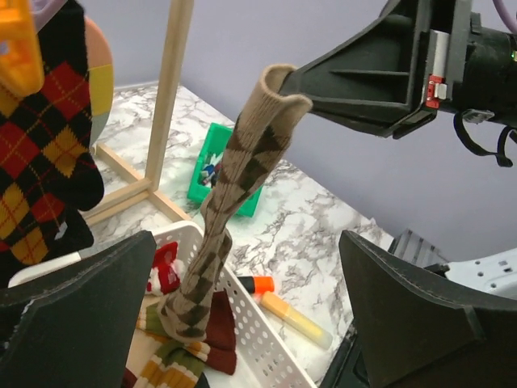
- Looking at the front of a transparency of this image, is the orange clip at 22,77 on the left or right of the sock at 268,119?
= left
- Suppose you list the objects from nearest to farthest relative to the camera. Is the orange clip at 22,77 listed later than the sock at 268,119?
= no
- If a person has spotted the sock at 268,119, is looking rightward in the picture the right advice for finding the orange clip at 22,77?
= no
